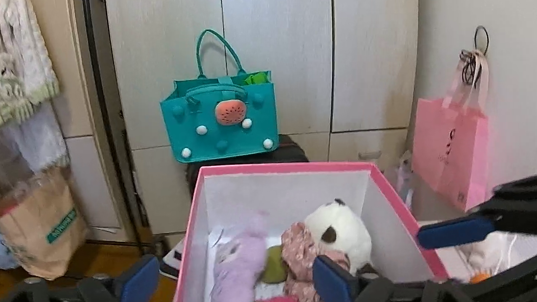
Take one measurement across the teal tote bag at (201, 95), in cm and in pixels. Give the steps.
Actual size ≈ 29.3 cm
Endpoints: (161, 101), (273, 85)
Size in the image = sqrt((273 - 161)^2 + (101 - 85)^2) = 113 px
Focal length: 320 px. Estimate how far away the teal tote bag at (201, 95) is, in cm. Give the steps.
Depth = focal length * actual size / size in the image = 320 * 29.3 / 113 = 83.0 cm
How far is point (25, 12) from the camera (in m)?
0.73
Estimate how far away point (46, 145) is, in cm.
103.8
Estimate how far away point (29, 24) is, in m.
0.76
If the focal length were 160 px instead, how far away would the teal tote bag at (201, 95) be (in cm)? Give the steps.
Depth = focal length * actual size / size in the image = 160 * 29.3 / 113 = 41.5 cm
